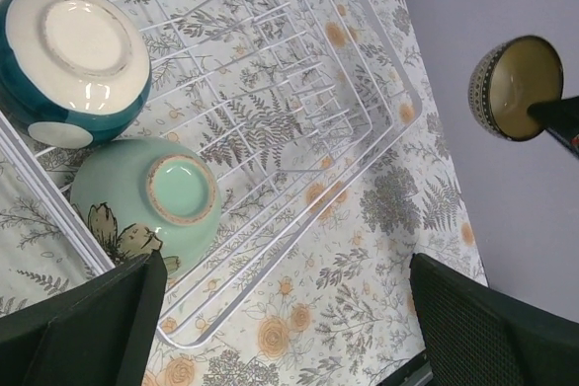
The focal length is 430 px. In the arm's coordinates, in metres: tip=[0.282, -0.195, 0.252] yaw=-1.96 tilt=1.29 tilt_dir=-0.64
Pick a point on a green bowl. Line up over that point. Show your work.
Green bowl: pixel (157, 200)
Where the gripper would land: (81, 303)
Error right in the image: about 0.016 m
Error up in the image: about 0.064 m
Image right, in the arm's axes = (cos(yaw), sin(yaw)) = (cos(-1.96), sin(-1.96)) = (-0.379, -0.925)
Image up, in the arm's axes = (-sin(yaw), cos(yaw)) = (0.925, -0.379)
Move = error right * image right + error up * image up = 0.016 * (-0.379, -0.925) + 0.064 * (0.925, -0.379) = (0.053, -0.039) m
Goal = tip + move = (0.282, -0.195) + (0.053, -0.039) = (0.335, -0.234) m
Length of the move = sqrt(0.053^2 + (-0.039)^2) = 0.066 m
Lined up before moving (within 0.02 m)? 0.066 >= 0.02, so no
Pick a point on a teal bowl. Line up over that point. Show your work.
Teal bowl: pixel (61, 61)
Where the gripper would land: (81, 303)
Error right in the image: about -0.059 m
Error up in the image: about 0.138 m
Image right, in the arm's axes = (cos(yaw), sin(yaw)) = (cos(-1.96), sin(-1.96)) = (-0.379, -0.925)
Image up, in the arm's axes = (-sin(yaw), cos(yaw)) = (0.925, -0.379)
Move = error right * image right + error up * image up = -0.059 * (-0.379, -0.925) + 0.138 * (0.925, -0.379) = (0.150, 0.002) m
Goal = tip + move = (0.282, -0.195) + (0.150, 0.002) = (0.432, -0.193) m
Length of the move = sqrt(0.150^2 + 0.002^2) = 0.150 m
Lined up before moving (within 0.02 m)? 0.150 >= 0.02, so no
